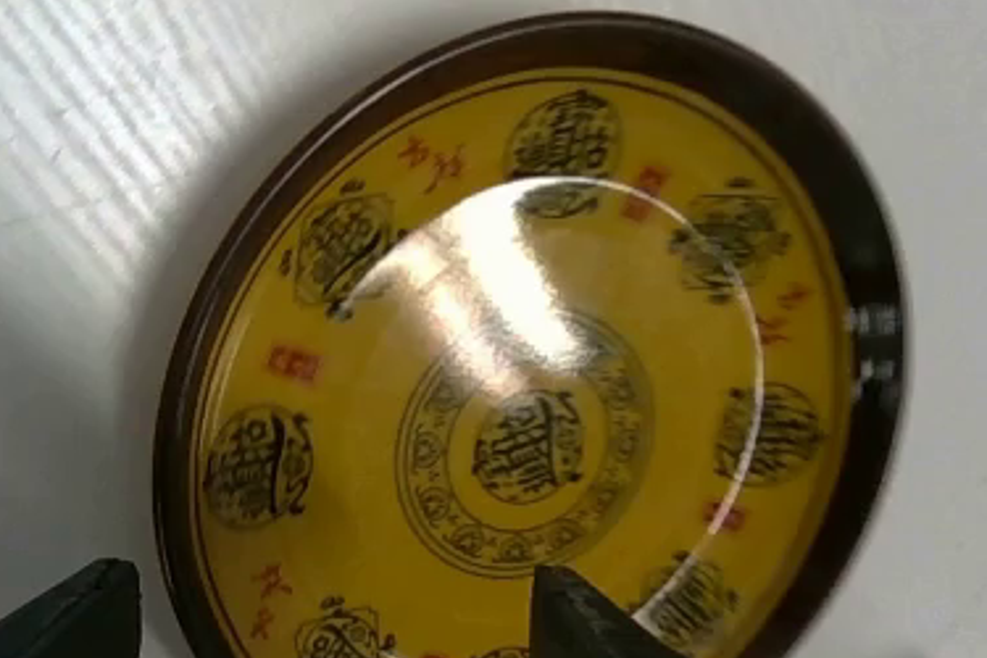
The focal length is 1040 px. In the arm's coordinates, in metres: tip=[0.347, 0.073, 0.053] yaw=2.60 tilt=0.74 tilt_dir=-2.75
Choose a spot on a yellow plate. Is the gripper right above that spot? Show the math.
Yellow plate: at (559, 303)
Where the gripper would land: (245, 515)
Gap right in the picture: about 0.061 m
Gap up in the picture: about 0.032 m
Picture right, in the arm's axes = (cos(yaw), sin(yaw)) = (cos(2.60), sin(2.60)) = (-0.857, 0.516)
Picture up, in the arm's axes = (-sin(yaw), cos(yaw)) = (-0.516, -0.857)
Move = gap right * picture right + gap up * picture up = 0.061 * (-0.857, 0.516) + 0.032 * (-0.516, -0.857) = (-0.069, 0.004) m
New position = tip + move = (0.347, 0.073) + (-0.069, 0.004) = (0.278, 0.077) m
Length of the move = sqrt((-0.069)^2 + 0.004^2) = 0.069 m
Lined up (within 0.02 m)? 0.069 >= 0.02, so no
